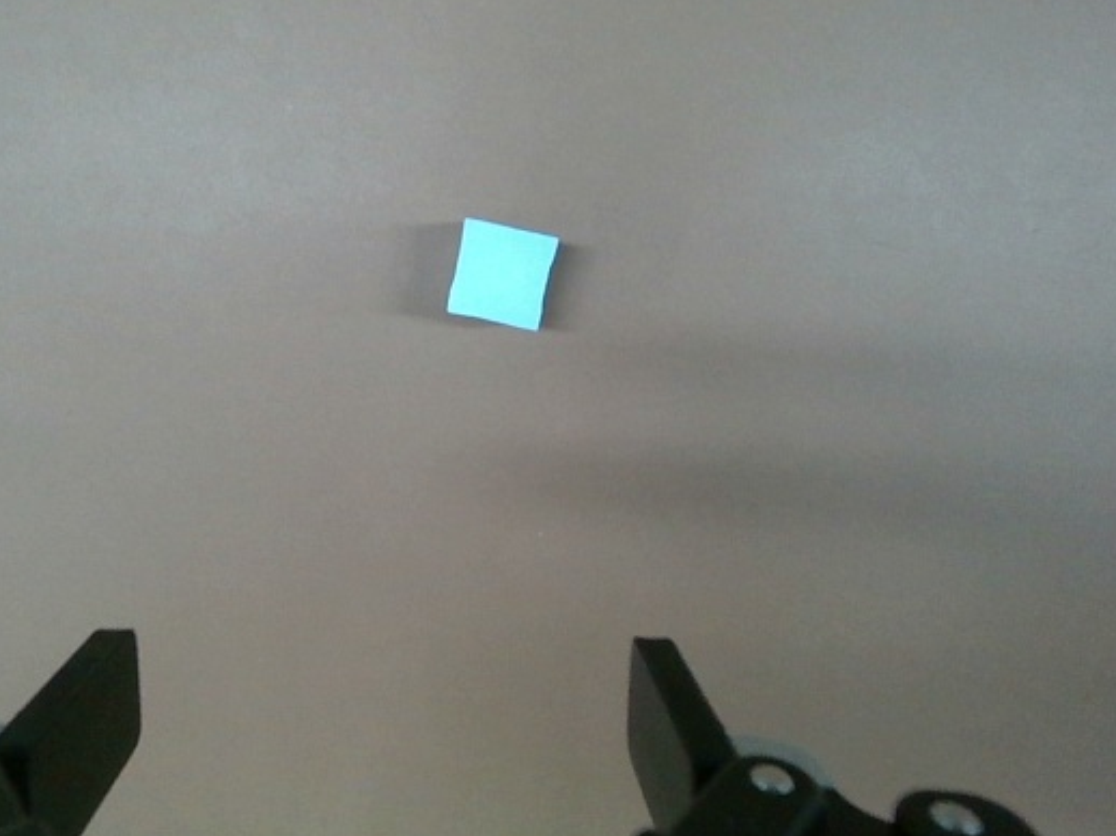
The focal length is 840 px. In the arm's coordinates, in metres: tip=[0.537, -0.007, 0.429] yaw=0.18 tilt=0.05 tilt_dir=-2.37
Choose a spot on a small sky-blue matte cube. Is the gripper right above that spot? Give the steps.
Small sky-blue matte cube: pixel (505, 261)
Spot straight below the gripper: (449, 385)
Error right in the picture ~ 0.038 m
Error up in the picture ~ 0.086 m
Picture right, in the arm's axes = (cos(yaw), sin(yaw)) = (cos(0.18), sin(0.18)) = (0.984, 0.179)
Picture up, in the arm's axes = (-sin(yaw), cos(yaw)) = (-0.179, 0.984)
Move = error right * picture right + error up * picture up = 0.038 * (0.984, 0.179) + 0.086 * (-0.179, 0.984) = (0.022, 0.091) m
Target = tip + move = (0.537, -0.007) + (0.022, 0.091) = (0.559, 0.084) m
Distance to move = sqrt(0.022**2 + 0.091**2) = 0.094 m
Lined up (within 0.02 m)? 0.094 >= 0.02, so no
